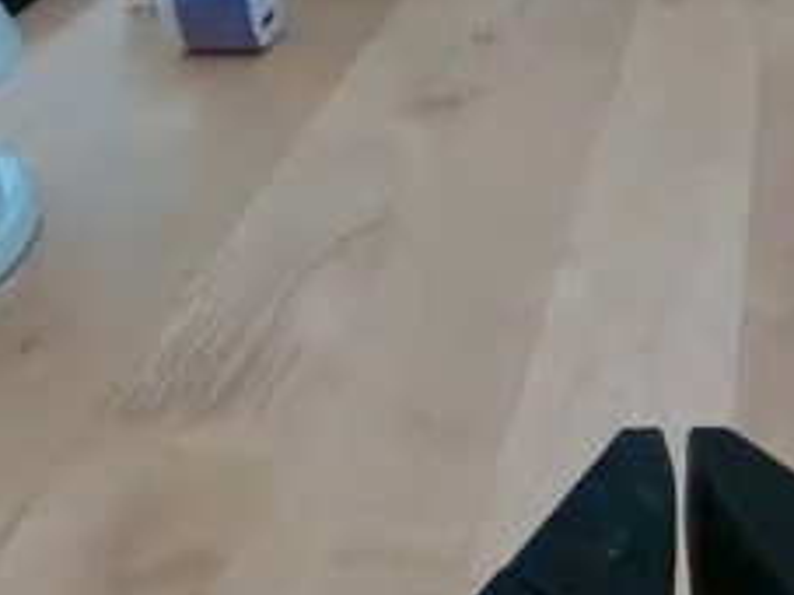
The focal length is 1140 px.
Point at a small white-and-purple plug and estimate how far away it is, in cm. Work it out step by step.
Pixel: (222, 5)
Edges: (152, 7), (281, 7)
Span in the image = 281 - 152 = 129 px
Actual span ≈ 4.4 cm
Depth = focal length · actual span / span in the image = 1140 · 4.4 / 129 = 38.9 cm
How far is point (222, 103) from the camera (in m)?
0.373
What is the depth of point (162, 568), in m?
0.213
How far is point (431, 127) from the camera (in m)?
0.350
